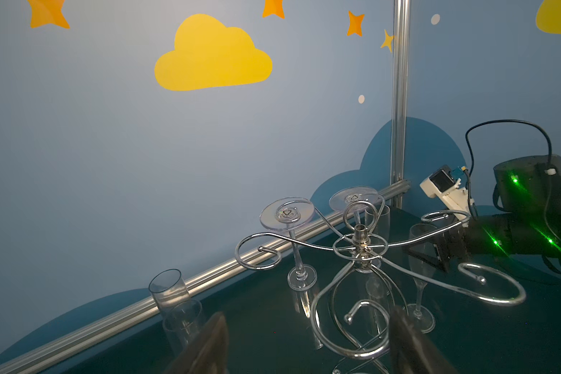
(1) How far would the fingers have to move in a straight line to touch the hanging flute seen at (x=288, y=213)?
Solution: about 21.5 centimeters
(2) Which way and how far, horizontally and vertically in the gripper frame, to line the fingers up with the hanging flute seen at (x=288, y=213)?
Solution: 1.8 centimeters to the left; 8.2 centimeters down
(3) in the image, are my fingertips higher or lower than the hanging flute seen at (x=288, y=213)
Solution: lower
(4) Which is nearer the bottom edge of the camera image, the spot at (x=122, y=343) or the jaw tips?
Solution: the spot at (x=122, y=343)
